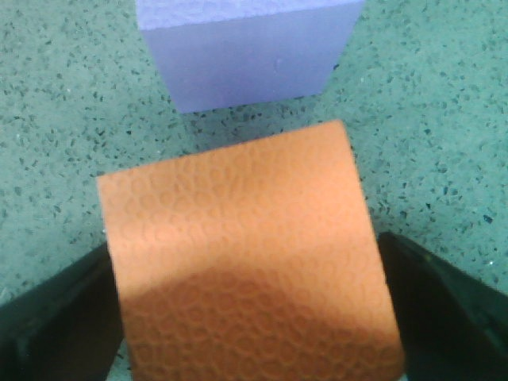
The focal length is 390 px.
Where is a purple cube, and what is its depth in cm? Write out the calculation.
Pixel: (226, 53)
Edges: (153, 56), (339, 56)
Apparent span = 339 - 153 = 186 px
Actual span ≈ 5.9 cm
Depth = focal length * actual span / apparent span = 390 * 5.9 / 186 = 12.4 cm
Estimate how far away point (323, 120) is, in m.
0.156
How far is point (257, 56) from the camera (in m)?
0.119
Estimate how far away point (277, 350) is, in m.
0.079
